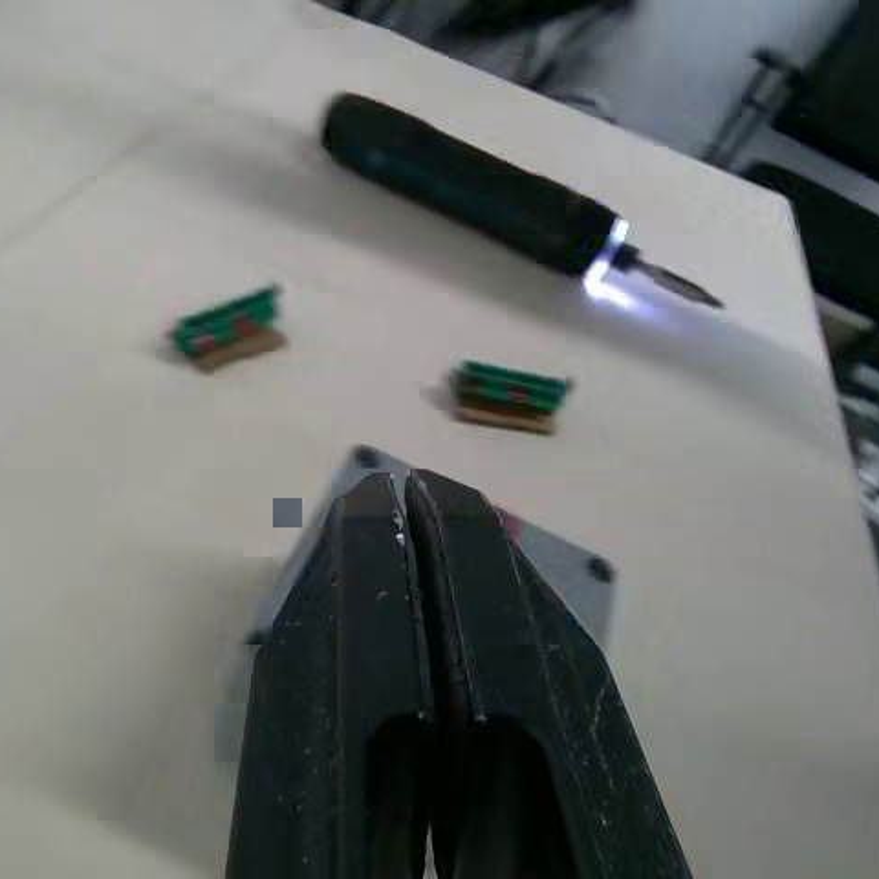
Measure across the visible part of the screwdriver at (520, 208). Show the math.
True size ≈ 24.6 cm
Edge pixels: (326, 114), (721, 307)
Size in pixels = √((721 − 326)² + (307 − 114)²) = 440 px
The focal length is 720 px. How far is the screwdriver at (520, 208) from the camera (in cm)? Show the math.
Distance = focal length × true size ÷ size in pixels = 720 × 24.6 ÷ 440 = 40.3 cm
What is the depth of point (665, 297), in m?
0.392
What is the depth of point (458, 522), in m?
0.075
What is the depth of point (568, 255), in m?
0.373
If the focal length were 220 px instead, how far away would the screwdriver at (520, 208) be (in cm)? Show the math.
Distance = focal length × true size ÷ size in pixels = 220 × 24.6 ÷ 440 = 12.3 cm
